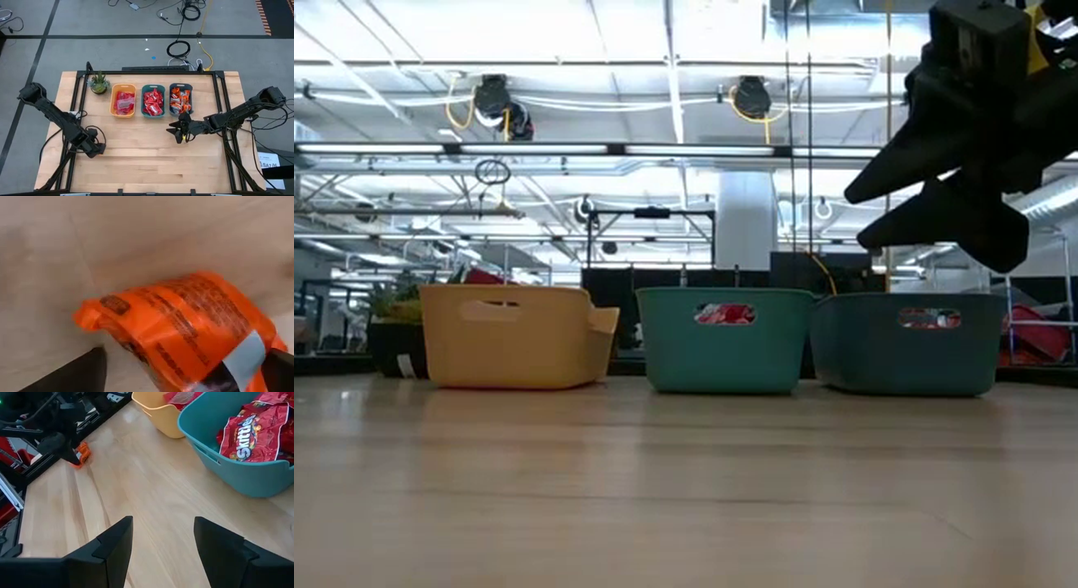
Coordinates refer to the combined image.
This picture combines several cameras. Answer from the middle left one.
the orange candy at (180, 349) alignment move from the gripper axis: left: 3 mm / up: 18 mm
